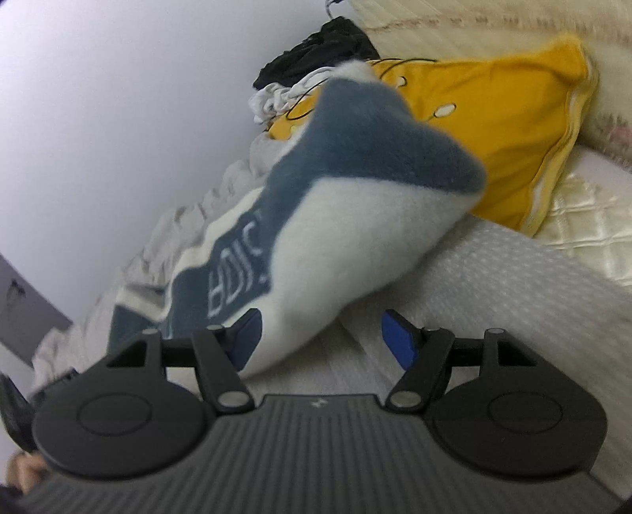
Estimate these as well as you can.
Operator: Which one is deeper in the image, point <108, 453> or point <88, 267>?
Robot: point <88, 267>
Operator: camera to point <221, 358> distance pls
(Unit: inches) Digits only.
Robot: 3
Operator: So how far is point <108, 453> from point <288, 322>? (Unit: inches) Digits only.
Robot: 4
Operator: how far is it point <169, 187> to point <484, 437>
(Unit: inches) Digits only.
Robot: 49
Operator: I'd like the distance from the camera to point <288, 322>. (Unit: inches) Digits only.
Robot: 5
